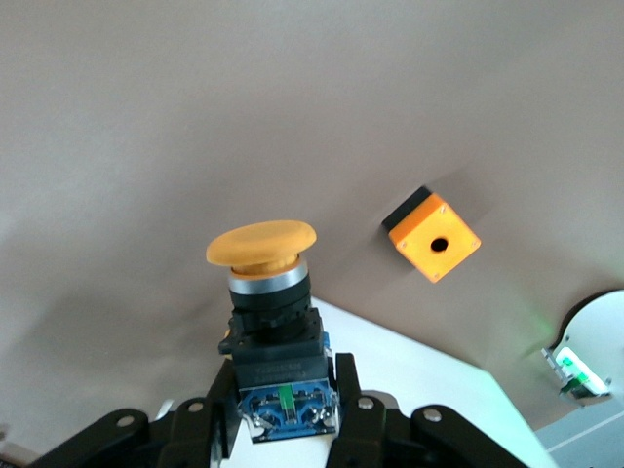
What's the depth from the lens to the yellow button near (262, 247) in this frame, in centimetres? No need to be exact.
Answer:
13 cm.
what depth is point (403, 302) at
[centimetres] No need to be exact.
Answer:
55 cm.
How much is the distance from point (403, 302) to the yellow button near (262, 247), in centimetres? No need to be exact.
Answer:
45 cm.
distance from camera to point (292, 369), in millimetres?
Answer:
134 mm.
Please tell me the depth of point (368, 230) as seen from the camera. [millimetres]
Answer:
490 mm.
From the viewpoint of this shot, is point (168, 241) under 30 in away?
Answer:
Yep.
